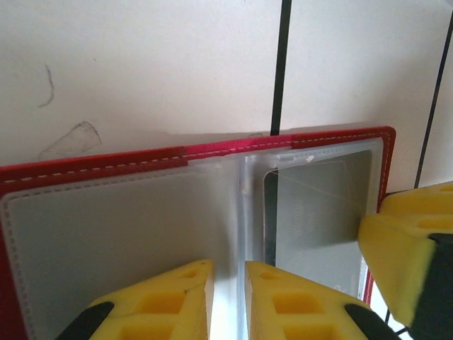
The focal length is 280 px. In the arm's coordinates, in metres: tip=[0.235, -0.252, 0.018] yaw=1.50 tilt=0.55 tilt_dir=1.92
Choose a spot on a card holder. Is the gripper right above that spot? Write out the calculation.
Card holder: at (106, 212)
Going straight down, the gripper lands at: (223, 267)
Error right in the image ≈ -0.035 m
Error up in the image ≈ 0.027 m
Image right, in the arm's axes = (cos(yaw), sin(yaw)) = (cos(1.50), sin(1.50)) = (0.071, 0.997)
Image up, in the arm's axes = (-sin(yaw), cos(yaw)) = (-0.997, 0.071)
Move = error right × image right + error up × image up = -0.035 × (0.071, 0.997) + 0.027 × (-0.997, 0.071) = (-0.029, -0.033) m
Goal = tip + move = (0.235, -0.252) + (-0.029, -0.033) = (0.206, -0.285) m
Length of the move = √((-0.029)² + (-0.033)²) = 0.044 m
Lined up (within 0.02 m)? 0.044 ≥ 0.02, so no
